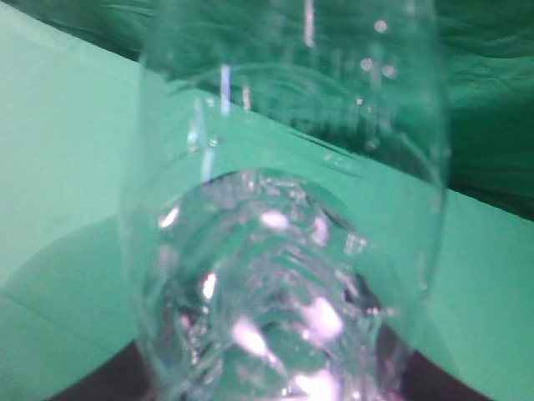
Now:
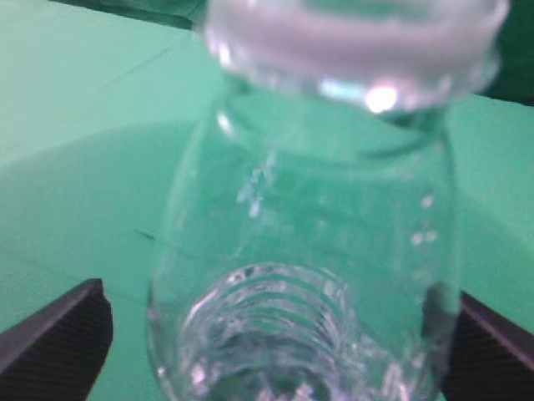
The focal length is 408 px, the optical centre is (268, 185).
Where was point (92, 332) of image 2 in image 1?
on the gripper
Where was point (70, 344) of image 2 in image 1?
on the gripper
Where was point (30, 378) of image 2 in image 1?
on the gripper
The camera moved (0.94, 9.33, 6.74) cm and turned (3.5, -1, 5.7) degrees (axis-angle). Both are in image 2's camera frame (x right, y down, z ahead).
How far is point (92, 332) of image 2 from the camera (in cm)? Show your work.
Match in image 1: it moves with the camera, so can't triangulate
Depth ~ 10.5 cm
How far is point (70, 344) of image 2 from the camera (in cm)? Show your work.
Match in image 1: it moves with the camera, so can't triangulate
Depth ~ 9.5 cm
